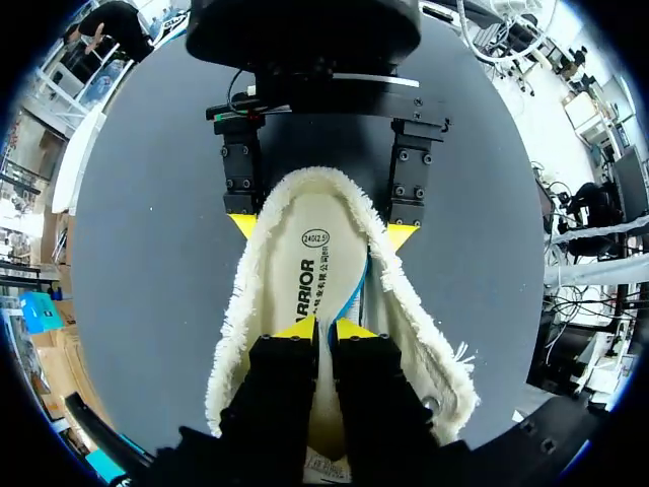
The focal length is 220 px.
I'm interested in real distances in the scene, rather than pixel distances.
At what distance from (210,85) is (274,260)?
0.23 m

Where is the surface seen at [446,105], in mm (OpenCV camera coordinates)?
(129, -143, 170)

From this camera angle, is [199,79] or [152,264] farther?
[199,79]

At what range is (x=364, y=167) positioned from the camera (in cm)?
16.0

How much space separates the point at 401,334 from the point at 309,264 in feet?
0.20

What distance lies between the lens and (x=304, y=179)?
0.392 ft

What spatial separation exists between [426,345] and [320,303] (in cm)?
5.7

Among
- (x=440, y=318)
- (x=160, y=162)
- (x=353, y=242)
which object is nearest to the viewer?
(x=353, y=242)

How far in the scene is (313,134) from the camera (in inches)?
6.47

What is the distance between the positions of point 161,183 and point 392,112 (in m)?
0.21

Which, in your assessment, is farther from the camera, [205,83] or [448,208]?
[205,83]

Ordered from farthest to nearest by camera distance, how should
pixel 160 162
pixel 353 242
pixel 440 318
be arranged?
pixel 160 162 > pixel 440 318 > pixel 353 242

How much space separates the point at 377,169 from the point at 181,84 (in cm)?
28.5

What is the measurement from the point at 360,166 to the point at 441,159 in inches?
3.01

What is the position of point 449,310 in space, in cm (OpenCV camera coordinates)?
(10.0, 5.9, 14.6)

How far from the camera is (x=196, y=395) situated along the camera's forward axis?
136 millimetres

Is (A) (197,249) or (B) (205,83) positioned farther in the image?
(B) (205,83)

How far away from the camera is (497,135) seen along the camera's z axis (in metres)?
0.17

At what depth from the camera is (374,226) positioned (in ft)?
0.38

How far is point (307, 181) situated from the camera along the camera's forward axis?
0.398ft

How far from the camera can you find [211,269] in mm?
151

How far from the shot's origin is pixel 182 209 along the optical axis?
0.519ft

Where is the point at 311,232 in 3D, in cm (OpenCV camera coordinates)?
(-0.8, -0.3, 12.4)
